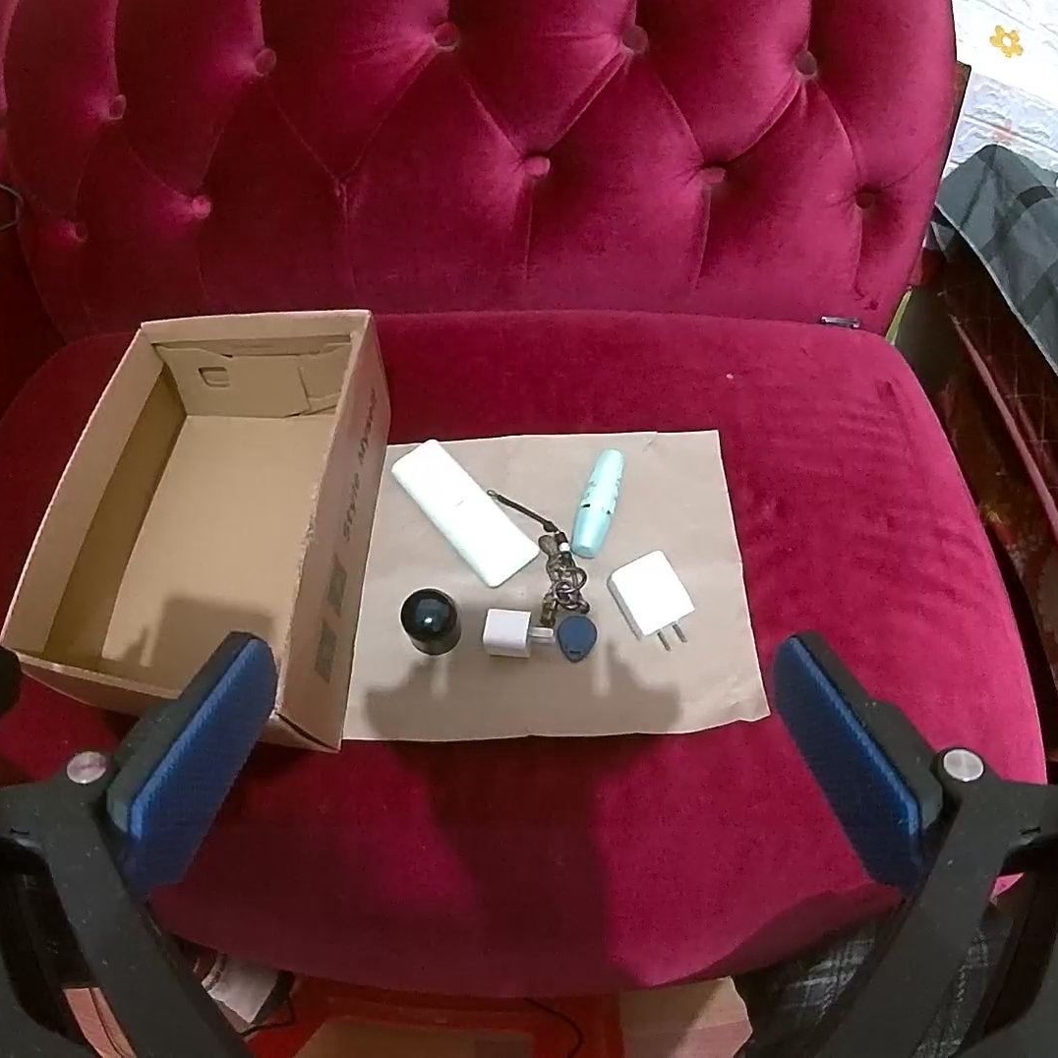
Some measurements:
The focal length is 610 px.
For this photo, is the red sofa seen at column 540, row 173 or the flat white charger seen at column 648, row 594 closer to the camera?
flat white charger
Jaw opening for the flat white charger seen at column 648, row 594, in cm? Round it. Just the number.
5
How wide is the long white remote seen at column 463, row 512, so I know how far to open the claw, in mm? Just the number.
47
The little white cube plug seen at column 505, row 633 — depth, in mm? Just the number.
383
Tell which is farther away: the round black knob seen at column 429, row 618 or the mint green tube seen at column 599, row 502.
mint green tube
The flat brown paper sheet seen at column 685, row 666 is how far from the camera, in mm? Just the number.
394
